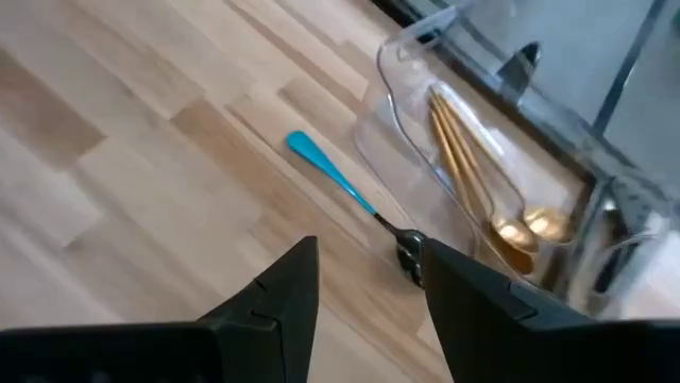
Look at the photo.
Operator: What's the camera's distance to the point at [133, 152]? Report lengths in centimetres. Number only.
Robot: 28.8
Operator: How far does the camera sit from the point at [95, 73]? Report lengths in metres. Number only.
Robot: 0.301
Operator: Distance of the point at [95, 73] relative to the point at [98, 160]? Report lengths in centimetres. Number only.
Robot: 8.4
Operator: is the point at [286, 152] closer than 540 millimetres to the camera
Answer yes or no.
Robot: yes
